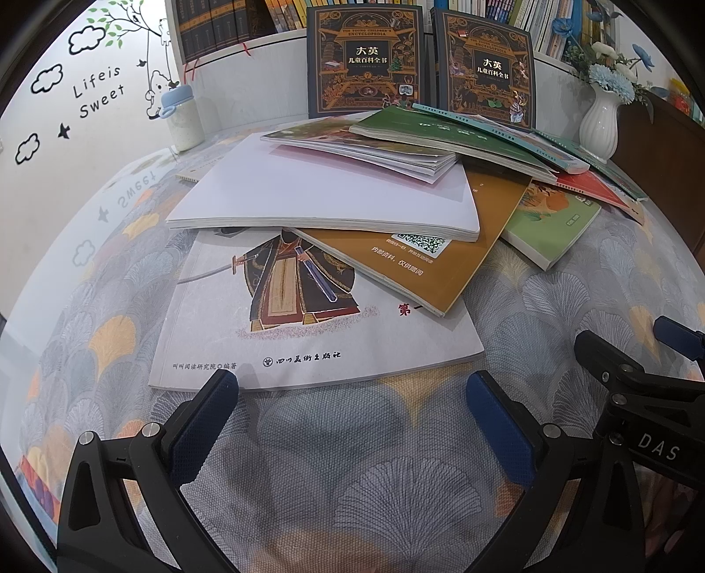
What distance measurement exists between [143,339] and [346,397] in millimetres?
126

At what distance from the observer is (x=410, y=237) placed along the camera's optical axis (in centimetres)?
13.8

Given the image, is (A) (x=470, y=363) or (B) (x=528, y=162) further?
(B) (x=528, y=162)

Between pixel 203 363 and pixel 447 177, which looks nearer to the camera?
pixel 203 363

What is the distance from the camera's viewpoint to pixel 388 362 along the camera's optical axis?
0.380 ft

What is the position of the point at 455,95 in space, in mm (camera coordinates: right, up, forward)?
(182, 340, 347)

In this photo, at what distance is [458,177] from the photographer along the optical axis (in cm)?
15.6

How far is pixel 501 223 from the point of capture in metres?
0.135

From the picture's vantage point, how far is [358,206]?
0.146 meters

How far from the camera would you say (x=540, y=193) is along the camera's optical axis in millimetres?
165

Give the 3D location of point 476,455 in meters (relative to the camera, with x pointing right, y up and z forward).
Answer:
(0.052, -0.066, 0.088)

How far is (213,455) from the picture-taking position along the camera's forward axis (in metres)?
0.093

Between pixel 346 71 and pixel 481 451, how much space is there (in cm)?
51.0

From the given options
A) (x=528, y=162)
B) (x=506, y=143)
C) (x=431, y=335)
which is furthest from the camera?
(x=506, y=143)

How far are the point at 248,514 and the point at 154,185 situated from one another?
0.399 metres

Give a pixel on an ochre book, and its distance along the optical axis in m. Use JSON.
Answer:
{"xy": [441, 256], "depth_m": 0.128}

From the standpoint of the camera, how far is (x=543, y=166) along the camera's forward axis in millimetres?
147

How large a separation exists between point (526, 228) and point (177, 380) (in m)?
0.216

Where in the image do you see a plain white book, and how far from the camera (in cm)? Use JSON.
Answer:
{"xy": [326, 194], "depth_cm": 15.7}

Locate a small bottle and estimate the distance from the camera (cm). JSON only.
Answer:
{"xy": [183, 119], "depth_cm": 36.1}
